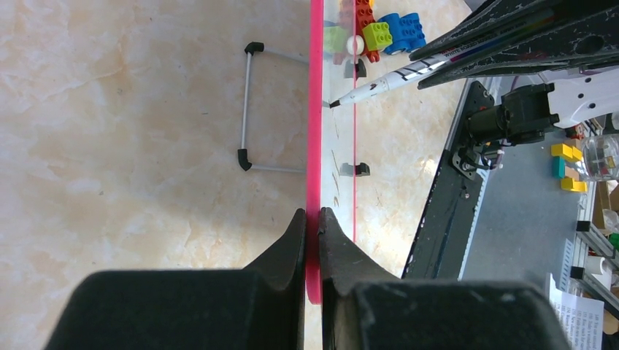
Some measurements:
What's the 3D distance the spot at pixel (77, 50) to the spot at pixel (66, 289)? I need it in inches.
8.6 in
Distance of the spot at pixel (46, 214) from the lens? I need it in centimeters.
27.1 cm
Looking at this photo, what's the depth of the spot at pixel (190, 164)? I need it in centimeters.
33.7 cm
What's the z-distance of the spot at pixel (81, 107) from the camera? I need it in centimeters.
29.1 cm
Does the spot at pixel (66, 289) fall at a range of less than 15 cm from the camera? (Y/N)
N
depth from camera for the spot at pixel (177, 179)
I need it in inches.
12.9 in
